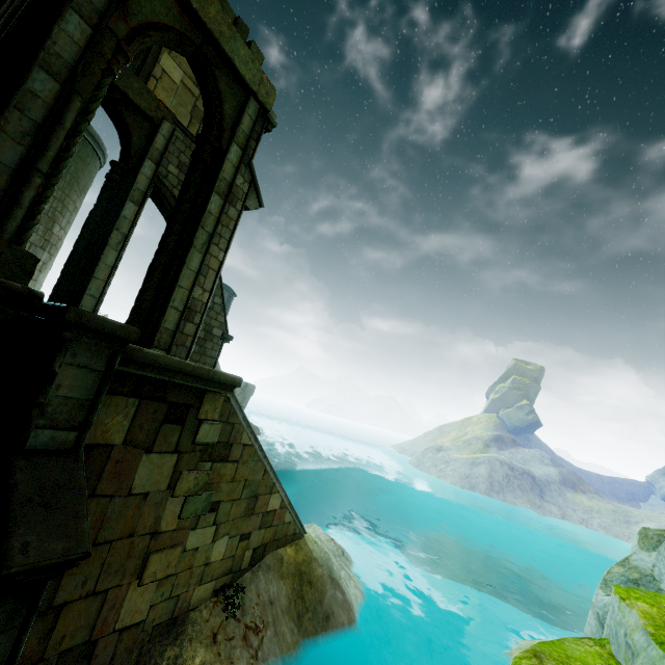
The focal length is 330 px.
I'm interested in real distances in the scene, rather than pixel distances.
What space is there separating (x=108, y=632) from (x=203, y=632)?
183cm

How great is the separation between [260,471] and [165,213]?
366 inches

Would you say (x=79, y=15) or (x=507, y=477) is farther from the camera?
(x=507, y=477)

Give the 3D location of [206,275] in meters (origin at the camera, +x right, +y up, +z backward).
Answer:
(-3.09, 1.39, -8.13)

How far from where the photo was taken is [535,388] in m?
68.9

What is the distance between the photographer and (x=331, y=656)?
7480 mm

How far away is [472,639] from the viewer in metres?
9.71

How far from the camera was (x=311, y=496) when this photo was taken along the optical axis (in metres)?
45.0

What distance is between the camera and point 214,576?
6504 mm

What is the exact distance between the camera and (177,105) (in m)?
11.0

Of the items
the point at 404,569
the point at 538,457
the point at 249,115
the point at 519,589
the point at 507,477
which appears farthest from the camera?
the point at 538,457

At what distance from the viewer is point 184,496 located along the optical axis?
5.61m

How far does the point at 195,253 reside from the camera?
25.4 feet

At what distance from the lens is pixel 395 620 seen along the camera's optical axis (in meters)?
9.71

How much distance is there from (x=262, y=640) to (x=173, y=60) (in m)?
15.9

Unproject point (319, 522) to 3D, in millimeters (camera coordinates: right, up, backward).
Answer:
(-1481, -21618, -37906)

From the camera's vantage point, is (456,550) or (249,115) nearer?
(249,115)

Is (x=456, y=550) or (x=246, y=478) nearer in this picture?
(x=246, y=478)

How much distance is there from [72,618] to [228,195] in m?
8.22

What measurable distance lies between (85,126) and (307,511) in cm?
4081

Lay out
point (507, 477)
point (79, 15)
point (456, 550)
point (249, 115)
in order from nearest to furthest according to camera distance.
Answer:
point (79, 15) < point (249, 115) < point (456, 550) < point (507, 477)

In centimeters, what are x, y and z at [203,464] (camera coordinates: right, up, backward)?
(-232, -237, -595)

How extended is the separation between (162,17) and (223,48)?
140cm
